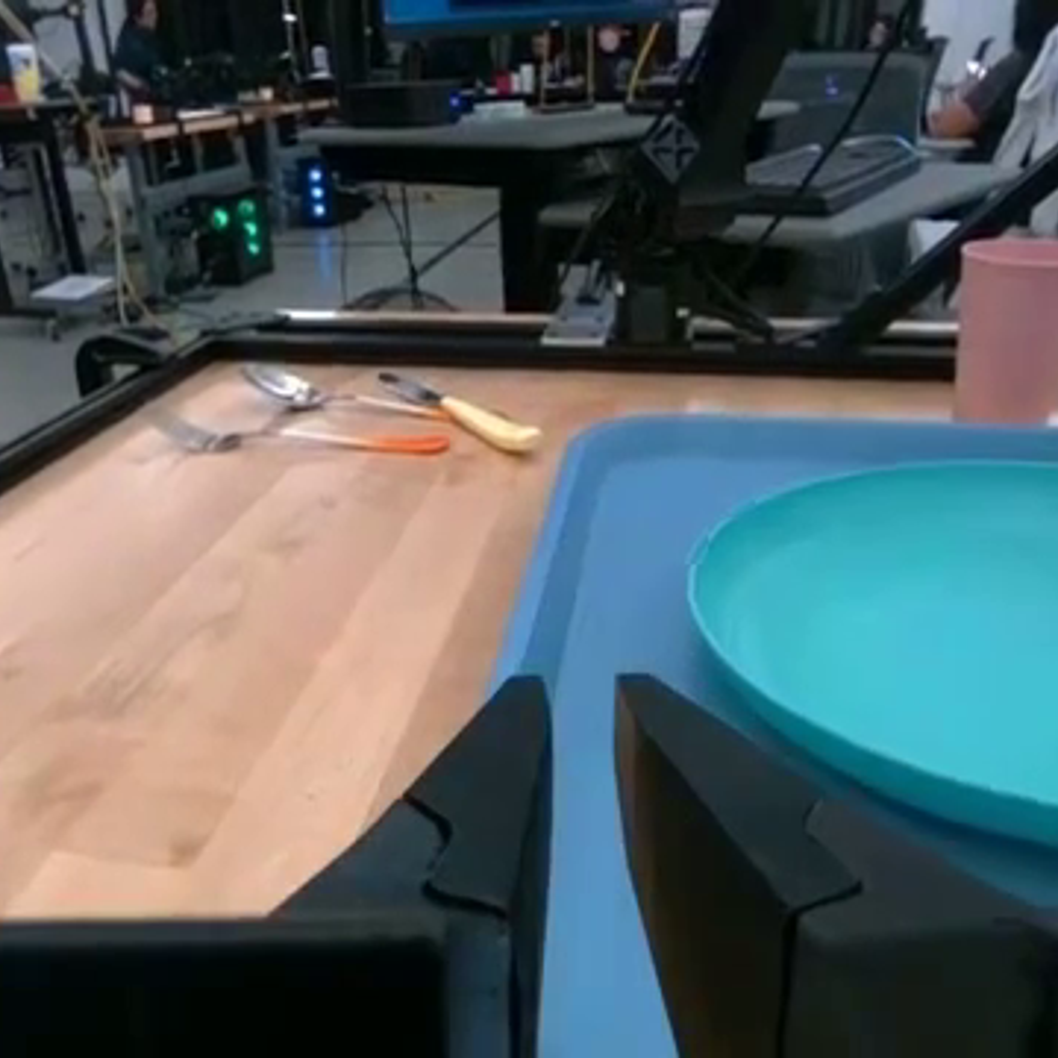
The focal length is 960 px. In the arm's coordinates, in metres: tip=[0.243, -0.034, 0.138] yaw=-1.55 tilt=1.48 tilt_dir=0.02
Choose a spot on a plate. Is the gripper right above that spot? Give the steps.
Plate: at (1003, 662)
Where the gripper would land: below the image
Gap right in the image ≈ 0.199 m
Gap up in the image ≈ 0.230 m
Image right, in the arm's axes = (cos(yaw), sin(yaw)) = (cos(-1.55), sin(-1.55)) = (0.021, -1.000)
Image up, in the arm's axes = (-sin(yaw), cos(yaw)) = (1.000, 0.021)
Move = gap right × image right + gap up × image up = 0.199 × (0.021, -1.000) + 0.230 × (1.000, 0.021) = (0.234, -0.194) m
New position = tip + move = (0.243, -0.034) + (0.234, -0.194) = (0.477, -0.228) m
Distance to move = √(0.234² + (-0.194)²) = 0.304 m
Lined up (within 0.02 m)? 0.304 ≥ 0.02, so no
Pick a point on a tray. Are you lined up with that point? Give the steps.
Tray: at (595, 589)
Where the gripper would land: below the image
Gap right in the image ≈ 0.043 m
Gap up in the image ≈ 0.301 m
Image right, in the arm's axes = (cos(yaw), sin(yaw)) = (cos(-1.55), sin(-1.55)) = (0.021, -1.000)
Image up, in the arm's axes = (-sin(yaw), cos(yaw)) = (1.000, 0.021)
Move = gap right × image right + gap up × image up = 0.043 × (0.021, -1.000) + 0.301 × (1.000, 0.021) = (0.302, -0.037) m
New position = tip + move = (0.243, -0.034) + (0.302, -0.037) = (0.545, -0.071) m
Distance to move = √(0.302² + (-0.037)²) = 0.304 m
Lined up (within 0.02 m)? 0.304 ≥ 0.02, so no
